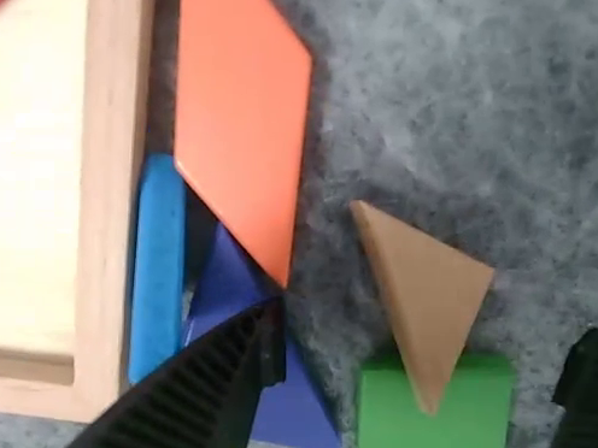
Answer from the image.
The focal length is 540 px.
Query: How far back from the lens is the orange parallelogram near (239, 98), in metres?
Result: It's roughly 0.105 m from the lens.
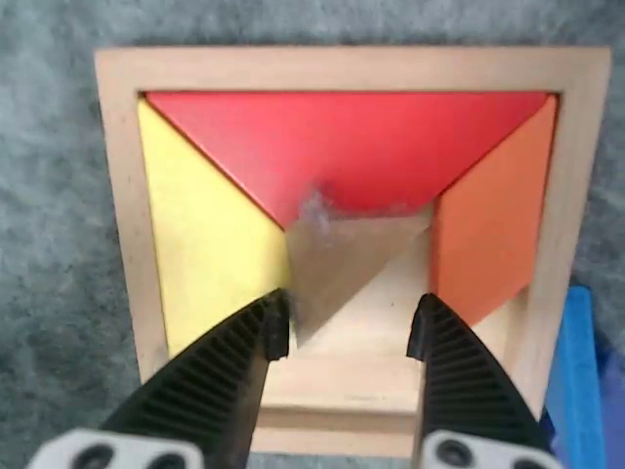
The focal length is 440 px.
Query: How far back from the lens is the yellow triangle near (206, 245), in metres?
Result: It's roughly 0.130 m from the lens.
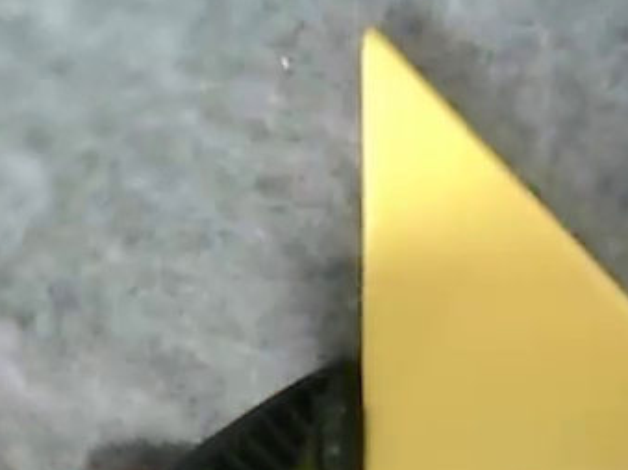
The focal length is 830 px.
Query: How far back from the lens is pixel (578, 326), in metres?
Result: It's roughly 0.103 m from the lens.
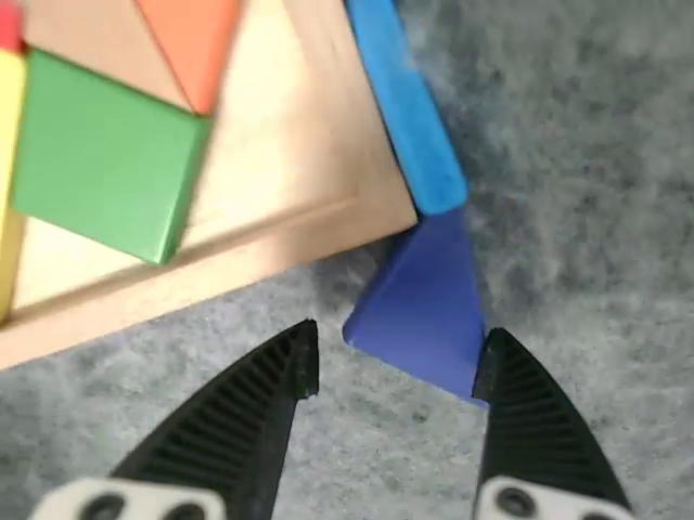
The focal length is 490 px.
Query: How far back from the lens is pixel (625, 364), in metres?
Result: It's roughly 0.133 m from the lens.
